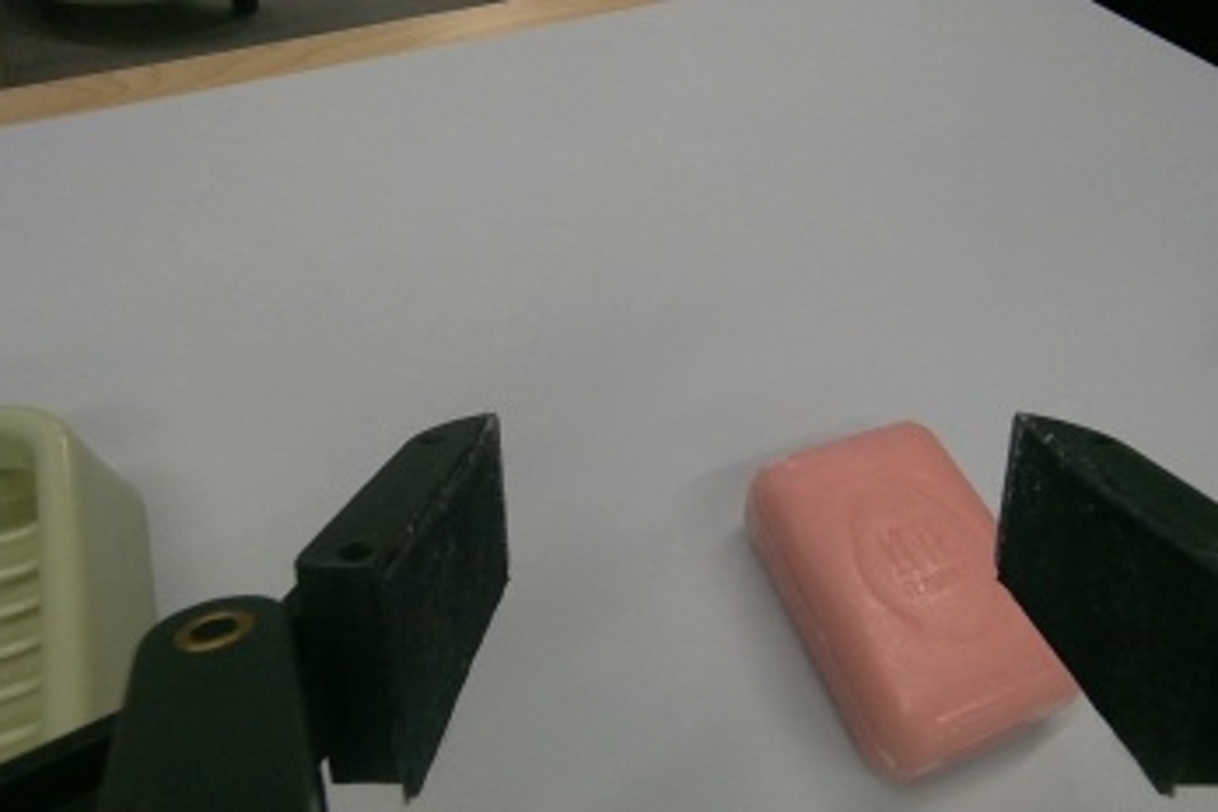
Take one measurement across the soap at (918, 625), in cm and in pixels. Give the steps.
Physical size ≈ 7.6 cm
Endpoints: (828, 443), (981, 750)
Size in pixels = sqrt((981 - 828)^2 + (750 - 443)^2) = 343 px
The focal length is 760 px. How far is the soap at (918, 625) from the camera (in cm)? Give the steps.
Distance from the camera = focal length * physical size / size in pixels = 760 * 7.6 / 343 = 16.8 cm
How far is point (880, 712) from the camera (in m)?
0.157
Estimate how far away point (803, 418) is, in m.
0.233
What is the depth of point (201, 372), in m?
0.226
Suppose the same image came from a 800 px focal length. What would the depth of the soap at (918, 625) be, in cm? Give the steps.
Distance from the camera = focal length * physical size / size in pixels = 800 * 7.6 / 343 = 17.7 cm
